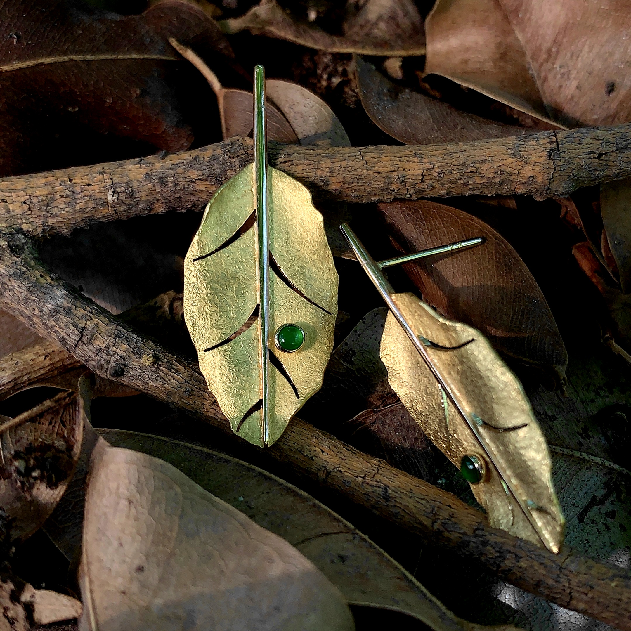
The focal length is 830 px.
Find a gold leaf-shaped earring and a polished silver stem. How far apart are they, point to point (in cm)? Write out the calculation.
Gold leaf-shaped earring: pixel (260, 296), depth ~ 9.5 cm
Polished silver stem: pixel (263, 236), depth ~ 9.5 cm
Difference in the image plane ~ 0.7 cm
Depth difference = 9.5 - 9.5 = 0.0 cm
Distance = sqrt(difference in the image plane**2 + depth difference**2) = sqrt(0.7**2 + 0.0**2) = 0.7 cm
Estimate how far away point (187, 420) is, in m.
0.101
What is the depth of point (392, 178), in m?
0.097
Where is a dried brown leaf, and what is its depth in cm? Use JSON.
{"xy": [477, 281], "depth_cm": 9.9}
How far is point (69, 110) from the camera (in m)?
0.104
